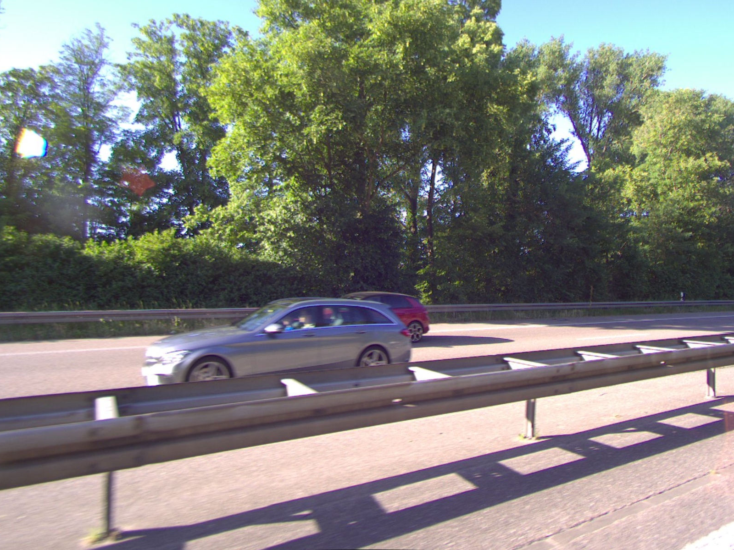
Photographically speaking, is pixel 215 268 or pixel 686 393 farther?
pixel 215 268

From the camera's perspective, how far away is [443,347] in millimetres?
8990

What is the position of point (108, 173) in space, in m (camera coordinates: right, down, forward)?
(-18.28, -6.86, 32.13)

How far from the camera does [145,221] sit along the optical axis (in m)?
31.1

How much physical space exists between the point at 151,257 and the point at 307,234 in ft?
20.2

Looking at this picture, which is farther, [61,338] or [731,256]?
[731,256]

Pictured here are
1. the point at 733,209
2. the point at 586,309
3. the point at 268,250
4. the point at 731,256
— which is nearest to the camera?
the point at 268,250

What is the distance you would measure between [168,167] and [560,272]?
2757 cm

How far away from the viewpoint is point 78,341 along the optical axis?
1185 centimetres

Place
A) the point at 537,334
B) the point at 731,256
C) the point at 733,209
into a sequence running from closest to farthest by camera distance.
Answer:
the point at 537,334, the point at 733,209, the point at 731,256

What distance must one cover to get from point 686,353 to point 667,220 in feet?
103

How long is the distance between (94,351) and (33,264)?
274 inches

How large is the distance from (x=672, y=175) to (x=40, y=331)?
133 ft

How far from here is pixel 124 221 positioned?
30747mm

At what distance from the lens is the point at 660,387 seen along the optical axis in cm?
730

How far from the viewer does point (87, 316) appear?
13.8 meters

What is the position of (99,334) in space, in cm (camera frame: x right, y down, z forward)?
(-778, 168, 1321)

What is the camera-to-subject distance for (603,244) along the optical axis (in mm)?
29501

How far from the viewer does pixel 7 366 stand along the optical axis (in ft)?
28.3

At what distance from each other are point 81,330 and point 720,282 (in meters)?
44.9

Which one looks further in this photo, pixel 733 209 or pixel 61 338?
pixel 733 209

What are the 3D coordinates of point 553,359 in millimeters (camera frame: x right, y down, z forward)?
(2327, 1003, 5582)

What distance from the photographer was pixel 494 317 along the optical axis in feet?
67.5
